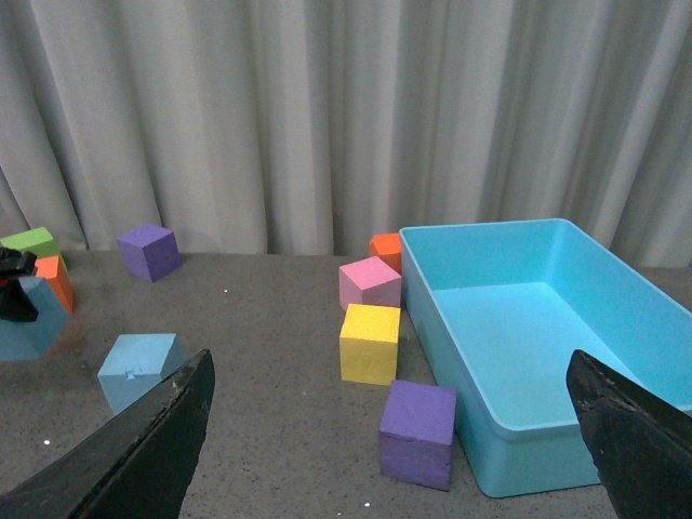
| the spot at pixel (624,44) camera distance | 58.4 cm |
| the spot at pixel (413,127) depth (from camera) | 64.8 cm |
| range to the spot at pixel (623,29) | 57.3 cm |
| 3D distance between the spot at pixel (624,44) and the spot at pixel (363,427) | 61.0 cm |
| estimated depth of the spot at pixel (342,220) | 73.2 cm |
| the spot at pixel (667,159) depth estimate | 63.9 cm |
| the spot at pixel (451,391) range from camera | 37.3 cm |
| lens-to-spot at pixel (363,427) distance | 41.7 cm |
